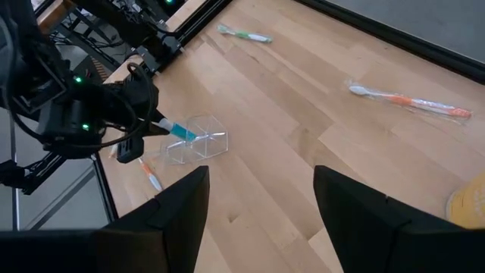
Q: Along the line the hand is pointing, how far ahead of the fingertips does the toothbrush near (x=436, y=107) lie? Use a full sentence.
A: Along the tool axis, the toothbrush near (x=436, y=107) sits beyond the tool tip by 303mm.
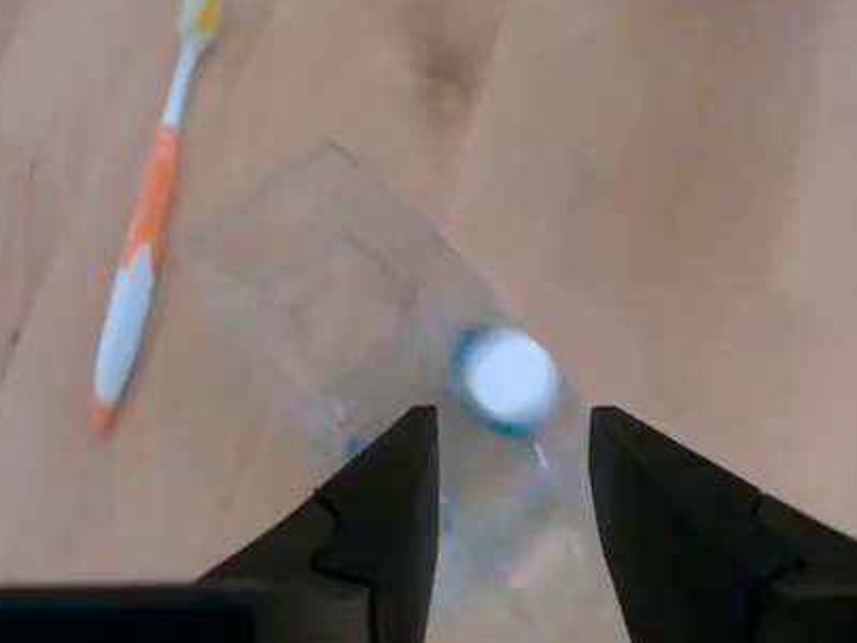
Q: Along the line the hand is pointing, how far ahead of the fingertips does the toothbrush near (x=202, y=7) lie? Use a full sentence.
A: Along the tool axis, the toothbrush near (x=202, y=7) sits beyond the tool tip by 216mm.
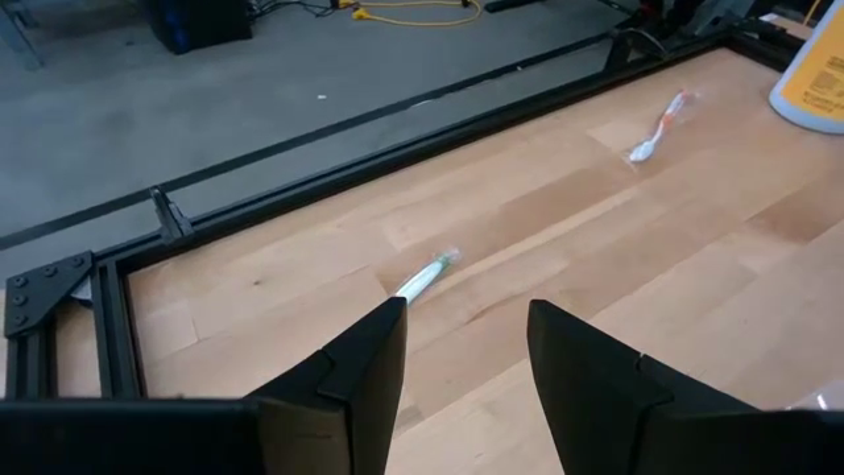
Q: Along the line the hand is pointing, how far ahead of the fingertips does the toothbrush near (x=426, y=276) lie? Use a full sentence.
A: Along the tool axis, the toothbrush near (x=426, y=276) sits beyond the tool tip by 242mm.
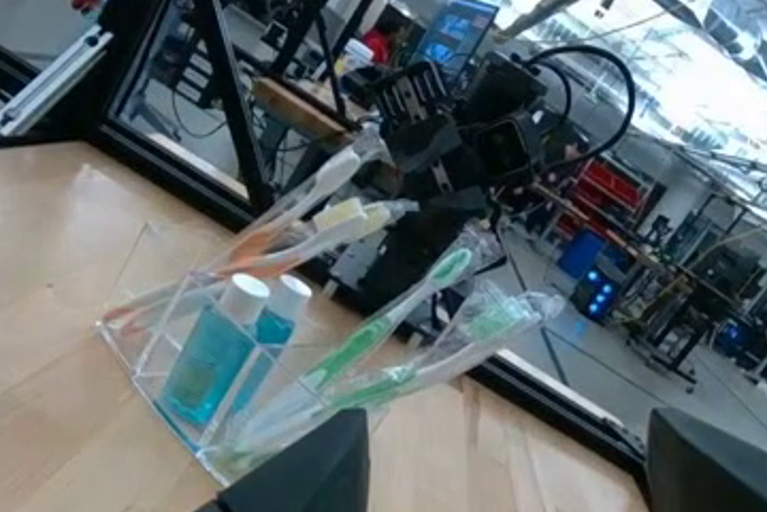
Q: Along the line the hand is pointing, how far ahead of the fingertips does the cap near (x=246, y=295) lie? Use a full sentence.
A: Along the tool axis, the cap near (x=246, y=295) sits beyond the tool tip by 261mm.
